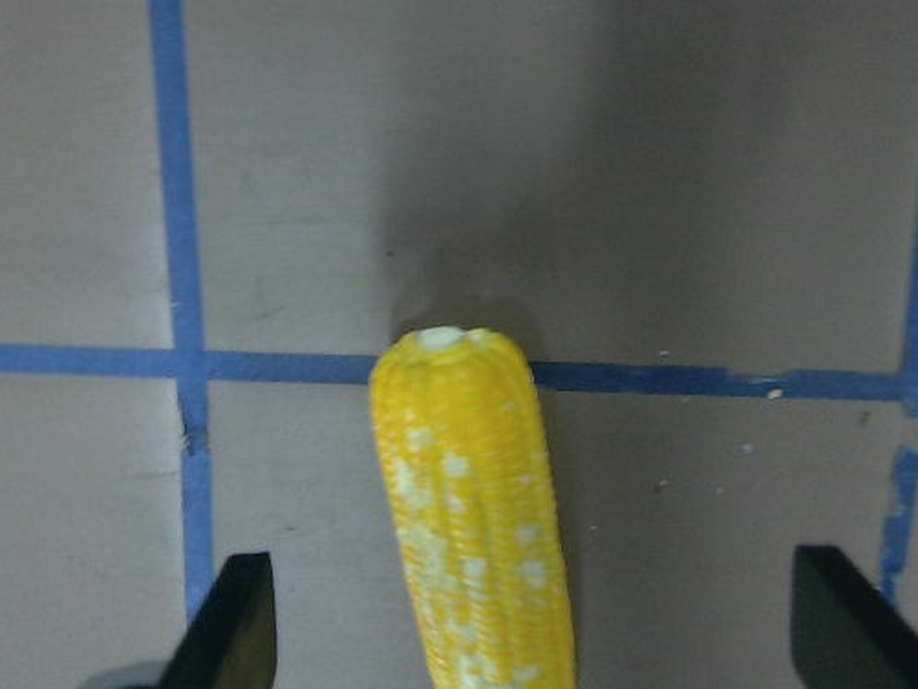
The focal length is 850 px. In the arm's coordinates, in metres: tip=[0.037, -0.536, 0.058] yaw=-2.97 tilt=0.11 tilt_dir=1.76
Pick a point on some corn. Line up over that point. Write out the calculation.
Corn: pixel (452, 395)
Where the gripper would land: (506, 427)
Gap right in the picture ≈ -0.015 m
Gap up in the picture ≈ 0.010 m
Picture right, in the arm's axes = (cos(yaw), sin(yaw)) = (cos(-2.97), sin(-2.97)) = (-0.985, -0.171)
Picture up, in the arm's axes = (-sin(yaw), cos(yaw)) = (0.171, -0.985)
Move = gap right × picture right + gap up × picture up = -0.015 × (-0.985, -0.171) + 0.010 × (0.171, -0.985) = (0.016, -0.007) m
Target = tip + move = (0.037, -0.536) + (0.016, -0.007) = (0.053, -0.543) m
Distance to move = √(0.016² + (-0.007)²) = 0.017 m
Lined up already (within 0.02 m)? 0.017 < 0.02, so yes
